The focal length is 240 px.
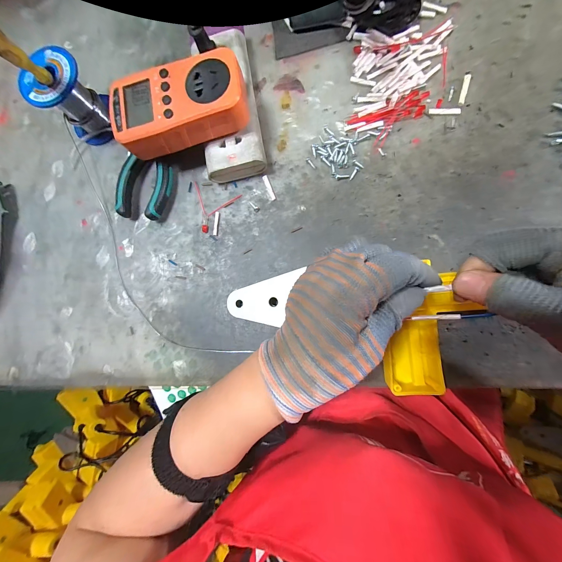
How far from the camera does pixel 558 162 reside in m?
0.23

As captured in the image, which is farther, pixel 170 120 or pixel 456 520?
pixel 170 120

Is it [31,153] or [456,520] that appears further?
[31,153]

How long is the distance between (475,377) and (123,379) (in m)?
0.36

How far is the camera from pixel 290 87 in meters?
0.27

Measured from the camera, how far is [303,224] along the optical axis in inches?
10.13

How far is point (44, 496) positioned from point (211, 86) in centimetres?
80.2

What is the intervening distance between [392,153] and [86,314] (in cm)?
38.3

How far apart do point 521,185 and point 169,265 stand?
368mm

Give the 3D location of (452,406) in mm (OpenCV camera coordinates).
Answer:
(241, 176, 335)

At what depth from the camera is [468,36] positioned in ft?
0.82

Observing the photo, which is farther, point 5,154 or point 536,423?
point 536,423

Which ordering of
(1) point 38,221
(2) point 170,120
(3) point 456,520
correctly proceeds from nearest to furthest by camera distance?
(3) point 456,520, (2) point 170,120, (1) point 38,221

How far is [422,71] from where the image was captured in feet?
0.82

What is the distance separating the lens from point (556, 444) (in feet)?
2.04

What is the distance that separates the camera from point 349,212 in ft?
0.82

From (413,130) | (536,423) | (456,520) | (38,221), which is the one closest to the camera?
(456,520)

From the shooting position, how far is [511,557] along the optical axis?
0.446 ft

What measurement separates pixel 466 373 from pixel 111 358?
368mm

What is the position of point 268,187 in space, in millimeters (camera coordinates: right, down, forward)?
(-14, -103, 264)

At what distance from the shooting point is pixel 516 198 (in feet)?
0.75

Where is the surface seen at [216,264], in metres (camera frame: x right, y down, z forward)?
(-0.072, -0.018, 0.264)

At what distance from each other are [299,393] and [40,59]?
38.9 centimetres
